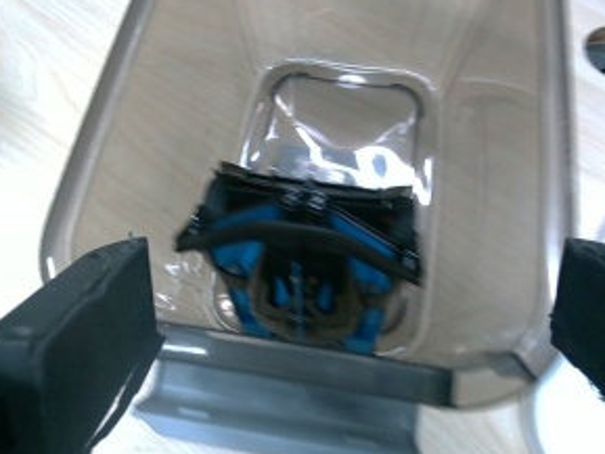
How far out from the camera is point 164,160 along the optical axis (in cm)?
29.9

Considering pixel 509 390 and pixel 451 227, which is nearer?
pixel 509 390

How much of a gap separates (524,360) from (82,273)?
113 mm

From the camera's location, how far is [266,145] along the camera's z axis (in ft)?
0.979

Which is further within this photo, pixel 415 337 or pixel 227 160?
pixel 227 160

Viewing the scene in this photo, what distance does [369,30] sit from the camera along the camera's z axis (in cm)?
32.9

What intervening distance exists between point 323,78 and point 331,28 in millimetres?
46

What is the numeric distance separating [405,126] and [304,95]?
0.234 feet

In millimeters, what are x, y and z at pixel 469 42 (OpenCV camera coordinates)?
(121, -133, 324)

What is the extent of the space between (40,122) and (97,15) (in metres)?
0.096

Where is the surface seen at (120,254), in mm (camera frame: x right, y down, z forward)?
(-32, 5, 82)

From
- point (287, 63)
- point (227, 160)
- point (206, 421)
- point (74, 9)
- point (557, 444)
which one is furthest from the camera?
point (74, 9)

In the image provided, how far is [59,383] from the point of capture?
0.062m

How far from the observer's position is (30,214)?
0.948 ft

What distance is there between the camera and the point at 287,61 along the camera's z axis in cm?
32.2

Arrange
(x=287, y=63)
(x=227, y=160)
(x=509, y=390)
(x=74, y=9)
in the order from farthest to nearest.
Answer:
(x=74, y=9), (x=287, y=63), (x=227, y=160), (x=509, y=390)

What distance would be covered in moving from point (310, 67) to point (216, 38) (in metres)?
0.074

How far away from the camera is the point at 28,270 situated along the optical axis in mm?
274

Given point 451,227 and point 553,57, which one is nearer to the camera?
point 553,57

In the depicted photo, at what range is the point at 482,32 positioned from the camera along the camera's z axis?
32.7 cm

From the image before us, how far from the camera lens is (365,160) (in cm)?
29.1

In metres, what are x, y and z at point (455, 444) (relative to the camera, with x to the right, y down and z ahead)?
(0.079, 0.113, 0.233)

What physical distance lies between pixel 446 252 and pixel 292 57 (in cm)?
17.3
